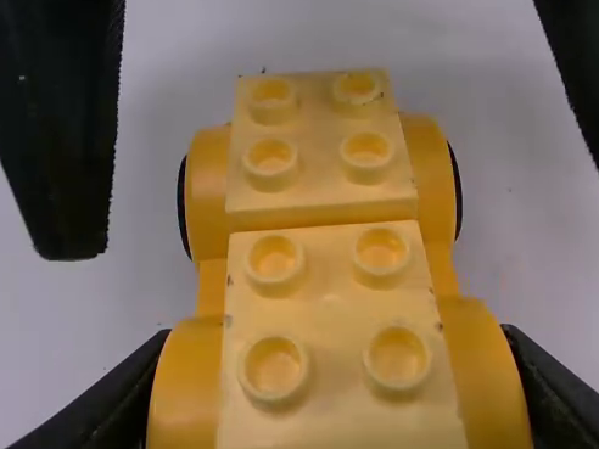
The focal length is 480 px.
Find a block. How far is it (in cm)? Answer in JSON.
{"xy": [337, 375], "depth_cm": 6.3}
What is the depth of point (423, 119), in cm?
10.5
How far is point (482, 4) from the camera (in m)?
0.193
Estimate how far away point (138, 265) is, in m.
0.122
